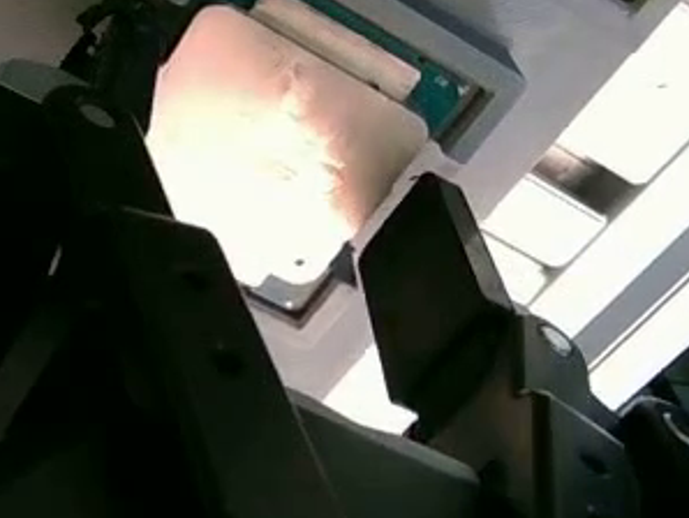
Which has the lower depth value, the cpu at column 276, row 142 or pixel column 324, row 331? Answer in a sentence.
Checking the cpu at column 276, row 142 against pixel column 324, row 331, the one with less depth is the cpu at column 276, row 142.
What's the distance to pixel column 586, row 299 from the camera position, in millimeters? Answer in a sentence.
The picture puts pixel column 586, row 299 at a depth of 200 mm.
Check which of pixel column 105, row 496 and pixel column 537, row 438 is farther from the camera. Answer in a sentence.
Between pixel column 105, row 496 and pixel column 537, row 438, the greater distance from the camera belongs to pixel column 537, row 438.
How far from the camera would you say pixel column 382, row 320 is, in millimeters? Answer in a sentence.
In camera coordinates, pixel column 382, row 320 has a depth of 148 mm.
